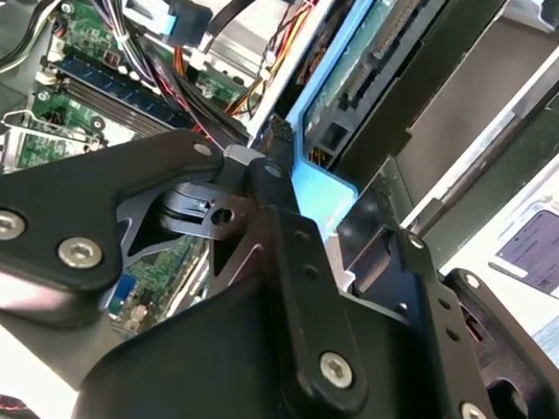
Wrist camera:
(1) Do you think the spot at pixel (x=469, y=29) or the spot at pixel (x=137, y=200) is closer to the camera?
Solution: The nearer to the camera, of the spot at pixel (x=469, y=29) and the spot at pixel (x=137, y=200), is the spot at pixel (x=137, y=200).
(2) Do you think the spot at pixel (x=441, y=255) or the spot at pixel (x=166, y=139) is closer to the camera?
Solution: The nearer to the camera, of the spot at pixel (x=441, y=255) and the spot at pixel (x=166, y=139), is the spot at pixel (x=166, y=139).
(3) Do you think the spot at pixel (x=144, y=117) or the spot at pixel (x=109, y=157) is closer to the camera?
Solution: The nearer to the camera, of the spot at pixel (x=144, y=117) and the spot at pixel (x=109, y=157), is the spot at pixel (x=109, y=157).
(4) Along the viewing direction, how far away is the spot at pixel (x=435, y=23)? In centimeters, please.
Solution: Along the camera's viewing axis, the spot at pixel (x=435, y=23) is 11.9 centimeters out.
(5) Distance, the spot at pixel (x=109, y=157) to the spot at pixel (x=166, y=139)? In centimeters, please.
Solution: Measured in 3D, the distance from the spot at pixel (x=109, y=157) to the spot at pixel (x=166, y=139) is 1.9 centimeters.
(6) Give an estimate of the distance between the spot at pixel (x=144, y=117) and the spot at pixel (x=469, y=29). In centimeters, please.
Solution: The 3D distance between the spot at pixel (x=144, y=117) and the spot at pixel (x=469, y=29) comes to 25.3 centimeters.
